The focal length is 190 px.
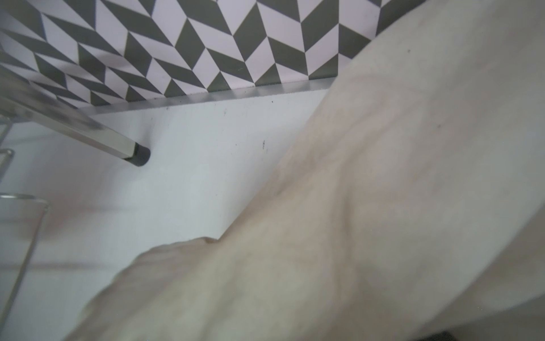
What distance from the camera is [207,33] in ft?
0.67

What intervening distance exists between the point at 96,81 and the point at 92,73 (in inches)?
0.61

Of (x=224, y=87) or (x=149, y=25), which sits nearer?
(x=149, y=25)

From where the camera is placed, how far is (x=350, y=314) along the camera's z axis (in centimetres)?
9.9

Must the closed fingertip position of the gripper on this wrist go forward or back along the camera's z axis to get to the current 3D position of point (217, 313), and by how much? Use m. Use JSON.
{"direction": "back", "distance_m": 0.027}

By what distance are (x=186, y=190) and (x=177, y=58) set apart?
0.508 ft

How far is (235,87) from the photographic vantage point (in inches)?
10.44

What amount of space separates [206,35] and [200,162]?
0.422 feet

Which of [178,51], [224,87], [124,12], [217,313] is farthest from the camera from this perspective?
[224,87]

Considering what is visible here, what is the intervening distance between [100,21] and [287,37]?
0.644 feet

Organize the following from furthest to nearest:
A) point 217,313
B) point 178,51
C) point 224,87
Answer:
point 224,87
point 178,51
point 217,313

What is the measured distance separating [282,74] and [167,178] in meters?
0.18

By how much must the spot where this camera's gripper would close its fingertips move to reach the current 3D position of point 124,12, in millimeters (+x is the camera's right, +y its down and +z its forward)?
(-163, -203, 95)

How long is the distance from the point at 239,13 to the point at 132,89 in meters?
0.22

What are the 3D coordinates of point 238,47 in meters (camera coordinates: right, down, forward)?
(-0.049, -0.136, 0.215)

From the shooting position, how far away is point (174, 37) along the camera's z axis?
211 millimetres

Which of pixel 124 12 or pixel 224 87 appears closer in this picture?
pixel 124 12

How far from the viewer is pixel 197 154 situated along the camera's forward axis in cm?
22.8

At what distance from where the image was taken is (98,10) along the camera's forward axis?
19.0 cm

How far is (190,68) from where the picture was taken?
0.815 ft

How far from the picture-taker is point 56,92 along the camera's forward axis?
12.18 inches

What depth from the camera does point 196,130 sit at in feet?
0.79

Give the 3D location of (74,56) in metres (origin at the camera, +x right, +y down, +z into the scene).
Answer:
(-0.267, -0.144, 0.245)

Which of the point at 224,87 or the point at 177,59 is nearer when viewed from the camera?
the point at 177,59

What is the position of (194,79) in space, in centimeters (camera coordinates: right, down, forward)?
(-12.2, -12.5, 26.4)

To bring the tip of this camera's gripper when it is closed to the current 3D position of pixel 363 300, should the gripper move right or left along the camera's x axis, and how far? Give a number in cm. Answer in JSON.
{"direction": "right", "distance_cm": 2.7}

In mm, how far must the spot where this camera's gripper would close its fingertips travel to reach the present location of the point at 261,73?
231
